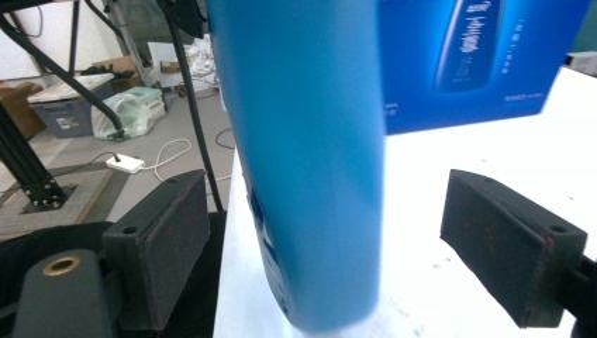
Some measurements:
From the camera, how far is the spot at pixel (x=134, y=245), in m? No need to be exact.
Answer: It's 0.06m away.
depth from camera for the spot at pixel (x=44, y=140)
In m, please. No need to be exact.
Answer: Close to 3.29m.
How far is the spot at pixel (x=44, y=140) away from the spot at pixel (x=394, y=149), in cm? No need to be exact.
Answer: It comes to 411cm.
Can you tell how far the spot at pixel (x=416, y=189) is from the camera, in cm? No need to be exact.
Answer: Roughly 29cm from the viewpoint.
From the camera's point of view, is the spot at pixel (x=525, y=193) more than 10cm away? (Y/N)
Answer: Y
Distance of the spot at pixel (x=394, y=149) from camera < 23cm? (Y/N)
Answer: N
